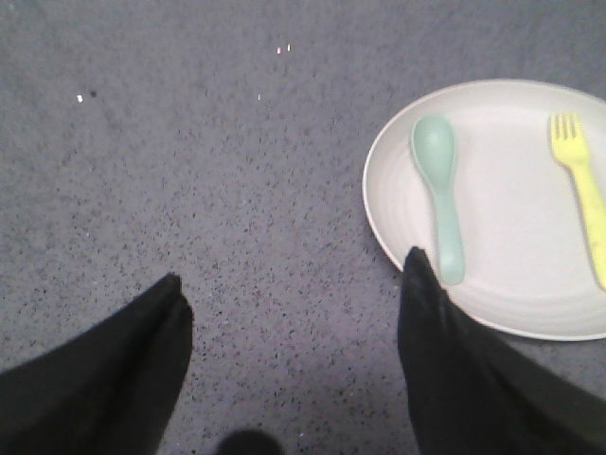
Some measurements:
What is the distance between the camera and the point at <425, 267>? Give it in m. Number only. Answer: 0.117
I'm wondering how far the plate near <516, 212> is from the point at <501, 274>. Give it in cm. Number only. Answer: 5.5
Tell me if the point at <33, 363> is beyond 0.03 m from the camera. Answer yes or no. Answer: Yes.
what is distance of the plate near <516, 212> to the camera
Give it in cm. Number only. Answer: 35.3
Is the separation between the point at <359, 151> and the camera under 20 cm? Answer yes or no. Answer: No.
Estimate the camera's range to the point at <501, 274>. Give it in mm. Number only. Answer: 327
